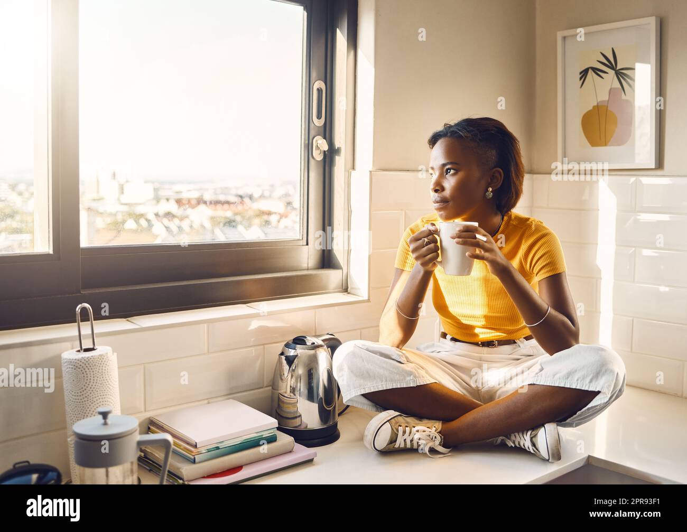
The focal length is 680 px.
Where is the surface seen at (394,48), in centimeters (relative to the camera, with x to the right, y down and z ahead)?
(15, -65, 204)

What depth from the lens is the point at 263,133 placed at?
76.9 inches

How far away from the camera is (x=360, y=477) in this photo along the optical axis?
1.53 metres

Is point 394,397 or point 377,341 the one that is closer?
point 394,397

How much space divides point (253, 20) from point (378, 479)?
126cm

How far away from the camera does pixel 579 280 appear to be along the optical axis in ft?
7.87

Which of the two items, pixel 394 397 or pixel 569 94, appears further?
pixel 569 94

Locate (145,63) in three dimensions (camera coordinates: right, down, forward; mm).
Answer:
(-495, -507, 1708)

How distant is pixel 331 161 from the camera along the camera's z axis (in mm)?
2086

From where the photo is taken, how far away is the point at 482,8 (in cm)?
229

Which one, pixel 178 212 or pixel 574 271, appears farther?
pixel 574 271

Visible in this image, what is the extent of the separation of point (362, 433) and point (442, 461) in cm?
27

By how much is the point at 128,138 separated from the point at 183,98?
19 cm

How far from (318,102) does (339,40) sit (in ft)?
0.66

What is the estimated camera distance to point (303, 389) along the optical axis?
171 centimetres

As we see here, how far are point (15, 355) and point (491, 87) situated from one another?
1706 millimetres

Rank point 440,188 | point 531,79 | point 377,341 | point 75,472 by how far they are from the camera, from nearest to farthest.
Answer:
point 75,472
point 440,188
point 377,341
point 531,79

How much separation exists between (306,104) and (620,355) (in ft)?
4.39

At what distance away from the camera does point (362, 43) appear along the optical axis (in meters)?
2.02

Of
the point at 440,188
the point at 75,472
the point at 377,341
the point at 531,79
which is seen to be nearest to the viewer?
the point at 75,472

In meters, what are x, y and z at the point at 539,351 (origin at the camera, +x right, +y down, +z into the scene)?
(0.53, 0.23, 1.86)

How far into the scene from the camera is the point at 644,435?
6.02 ft

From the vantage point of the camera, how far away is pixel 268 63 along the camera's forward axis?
1942 millimetres
